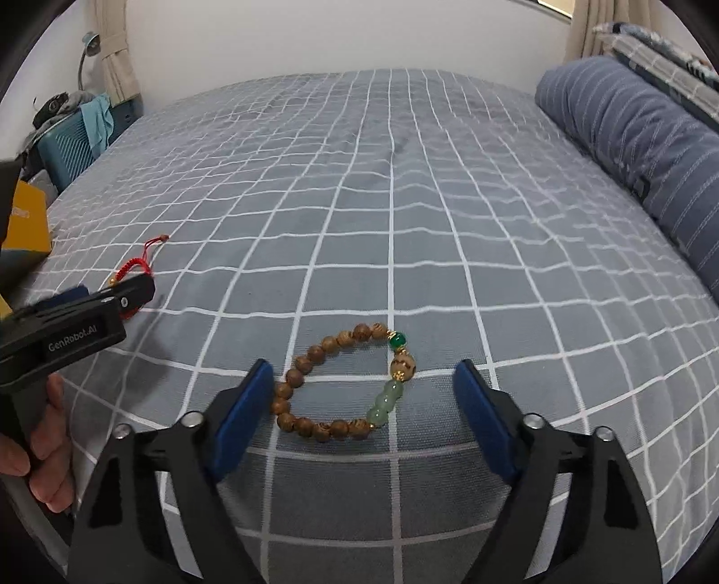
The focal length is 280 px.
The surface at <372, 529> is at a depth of 3 inches.
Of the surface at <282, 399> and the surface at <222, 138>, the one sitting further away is the surface at <222, 138>.
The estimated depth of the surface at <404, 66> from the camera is 26 inches.
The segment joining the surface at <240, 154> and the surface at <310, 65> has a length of 25 inches.
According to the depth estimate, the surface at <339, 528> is 3 inches from the camera.
